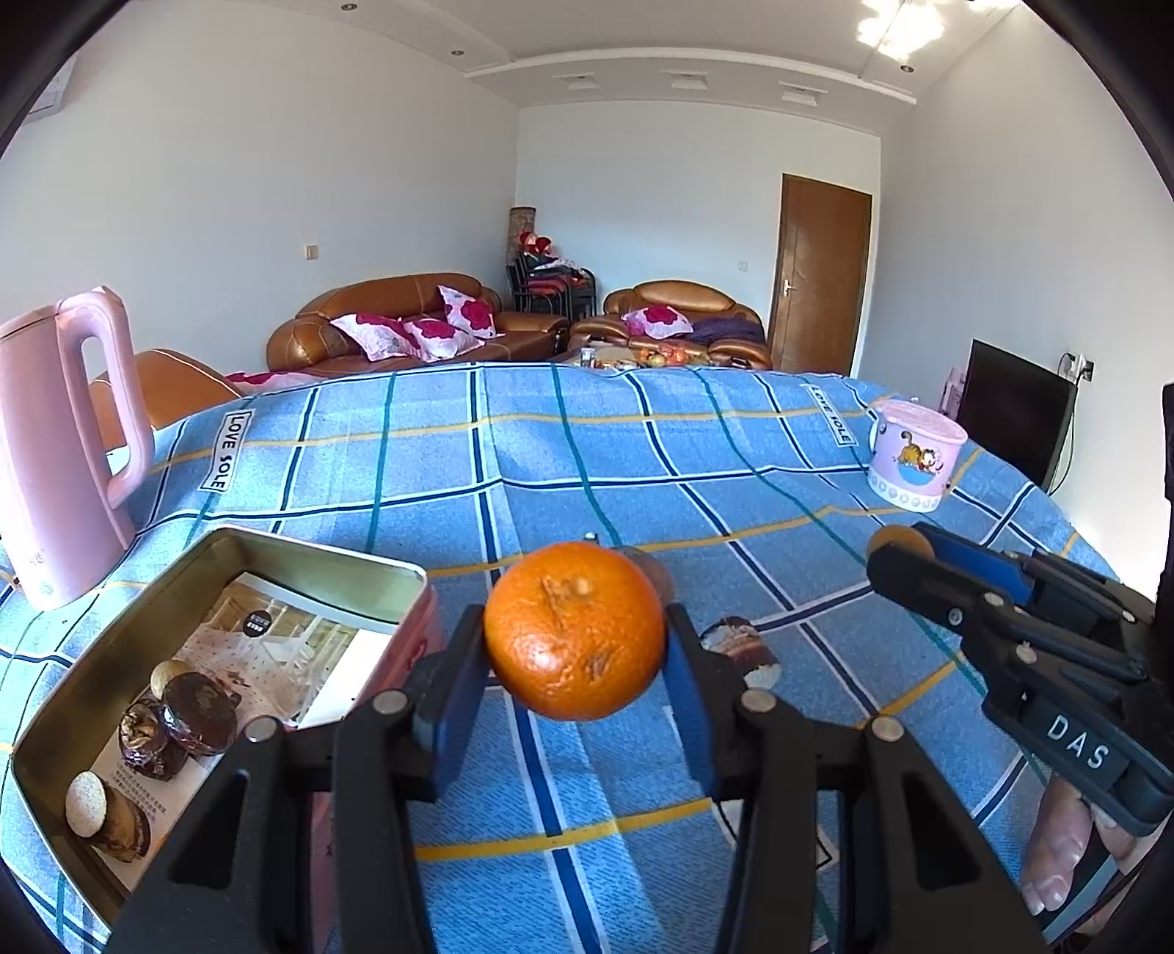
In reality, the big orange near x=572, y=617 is 42 millimetres wide.
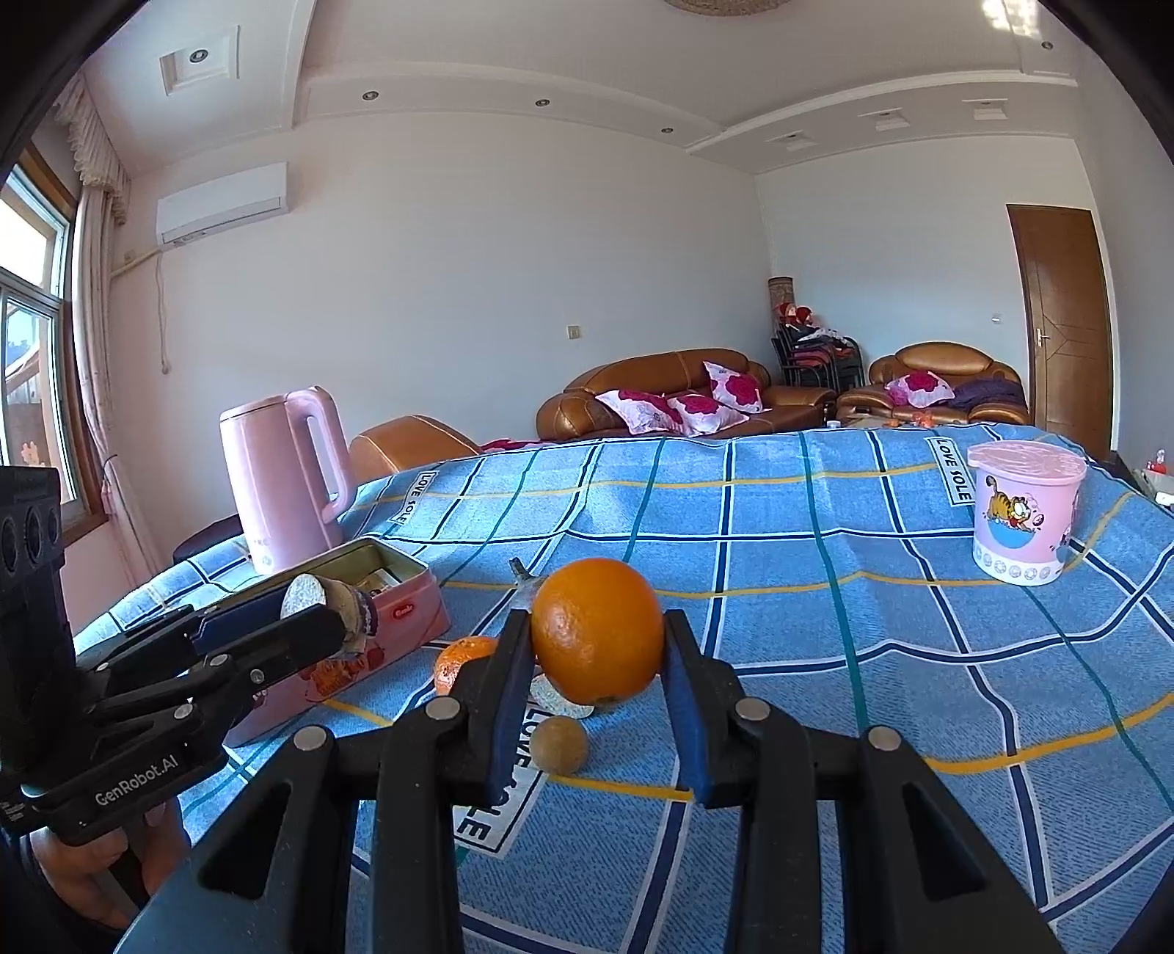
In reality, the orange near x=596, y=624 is 32 millimetres wide.
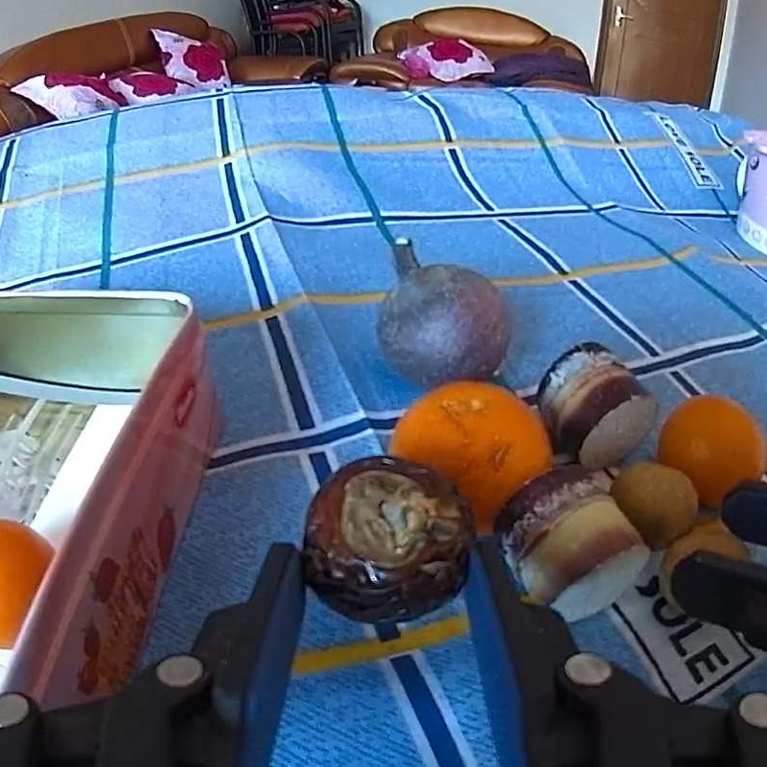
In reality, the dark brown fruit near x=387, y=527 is 33 millimetres wide.
